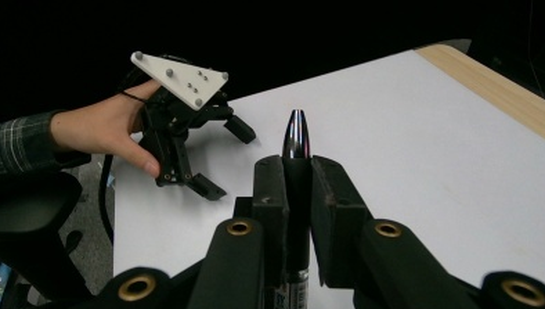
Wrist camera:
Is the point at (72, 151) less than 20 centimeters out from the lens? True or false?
False.
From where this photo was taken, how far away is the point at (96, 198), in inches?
Estimated at 47.0 inches.
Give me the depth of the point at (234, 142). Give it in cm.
40.4 centimeters or so.
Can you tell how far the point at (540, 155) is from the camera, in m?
About 0.346 meters from the camera.
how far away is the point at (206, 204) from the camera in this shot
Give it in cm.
Estimated at 33.8 centimeters.
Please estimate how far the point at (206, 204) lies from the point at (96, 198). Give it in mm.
1077 millimeters
